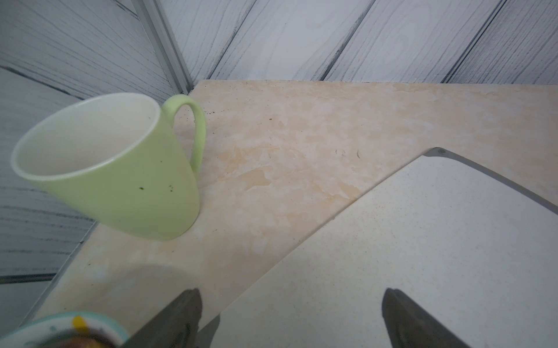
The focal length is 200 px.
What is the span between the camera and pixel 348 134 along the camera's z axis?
0.258m

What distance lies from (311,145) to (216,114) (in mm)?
151

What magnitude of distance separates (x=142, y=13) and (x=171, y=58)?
0.062 metres

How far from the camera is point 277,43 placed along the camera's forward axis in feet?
1.106

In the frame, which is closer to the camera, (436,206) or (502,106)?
(436,206)

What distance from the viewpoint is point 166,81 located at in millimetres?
356

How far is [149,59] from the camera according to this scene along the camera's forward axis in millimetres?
320

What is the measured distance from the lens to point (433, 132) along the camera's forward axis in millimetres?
258

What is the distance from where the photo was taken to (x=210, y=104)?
1.014 ft

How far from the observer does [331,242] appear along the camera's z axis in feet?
0.565

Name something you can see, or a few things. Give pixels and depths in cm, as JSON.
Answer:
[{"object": "table", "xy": [286, 135], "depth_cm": 25.9}, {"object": "mug", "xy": [130, 196], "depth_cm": 11.7}, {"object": "cutting board", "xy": [423, 255], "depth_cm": 16.4}]

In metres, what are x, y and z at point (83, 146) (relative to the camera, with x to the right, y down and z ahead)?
(-0.135, -0.021, 0.132)

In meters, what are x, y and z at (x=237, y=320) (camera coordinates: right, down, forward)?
(-0.033, 0.095, 0.140)

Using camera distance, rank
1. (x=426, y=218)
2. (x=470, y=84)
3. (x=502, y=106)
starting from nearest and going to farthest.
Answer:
(x=426, y=218)
(x=502, y=106)
(x=470, y=84)

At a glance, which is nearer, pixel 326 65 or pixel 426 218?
pixel 426 218

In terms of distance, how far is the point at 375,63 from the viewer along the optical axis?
34.9cm

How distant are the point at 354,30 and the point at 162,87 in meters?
0.342

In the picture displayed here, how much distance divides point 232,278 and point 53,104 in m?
0.267
